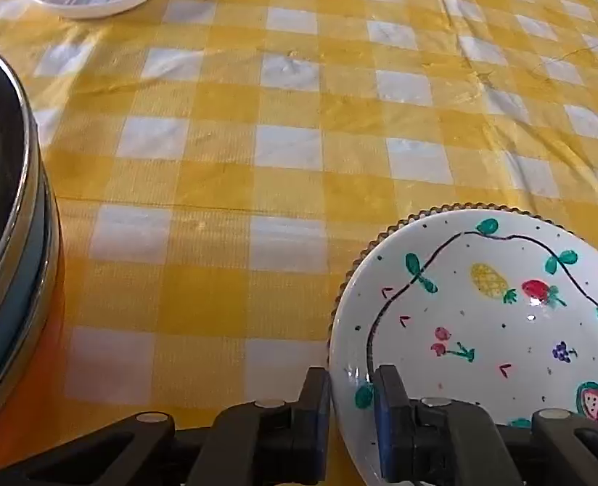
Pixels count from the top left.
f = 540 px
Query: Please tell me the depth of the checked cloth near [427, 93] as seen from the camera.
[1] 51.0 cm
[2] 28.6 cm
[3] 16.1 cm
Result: 2
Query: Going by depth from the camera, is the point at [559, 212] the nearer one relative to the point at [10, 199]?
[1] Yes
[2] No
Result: 2
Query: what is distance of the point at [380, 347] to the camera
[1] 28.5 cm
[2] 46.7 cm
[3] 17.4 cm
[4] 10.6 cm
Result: 3
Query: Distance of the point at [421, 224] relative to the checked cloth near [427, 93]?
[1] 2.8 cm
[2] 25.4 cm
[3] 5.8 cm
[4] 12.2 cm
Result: 4
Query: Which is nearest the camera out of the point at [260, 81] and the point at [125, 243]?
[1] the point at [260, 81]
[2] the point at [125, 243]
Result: 2
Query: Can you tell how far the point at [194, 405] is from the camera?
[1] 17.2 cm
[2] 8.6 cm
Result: 1
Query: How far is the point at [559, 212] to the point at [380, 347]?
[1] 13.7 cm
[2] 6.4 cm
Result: 1
